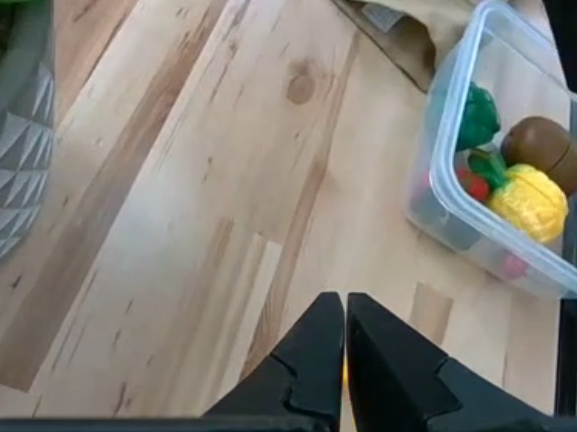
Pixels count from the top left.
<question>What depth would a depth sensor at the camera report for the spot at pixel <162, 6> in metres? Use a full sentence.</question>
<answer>The spot at pixel <162, 6> is at a depth of 0.301 meters.</answer>
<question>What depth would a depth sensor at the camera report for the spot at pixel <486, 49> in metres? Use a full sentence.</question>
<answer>The spot at pixel <486, 49> is at a depth of 0.422 meters.</answer>
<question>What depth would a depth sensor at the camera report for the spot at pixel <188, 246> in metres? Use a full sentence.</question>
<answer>The spot at pixel <188, 246> is at a depth of 0.262 meters.</answer>
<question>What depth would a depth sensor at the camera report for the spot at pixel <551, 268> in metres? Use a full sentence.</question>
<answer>The spot at pixel <551, 268> is at a depth of 0.284 meters.</answer>
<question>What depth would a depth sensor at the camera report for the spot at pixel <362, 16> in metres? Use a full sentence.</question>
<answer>The spot at pixel <362, 16> is at a depth of 0.375 meters.</answer>
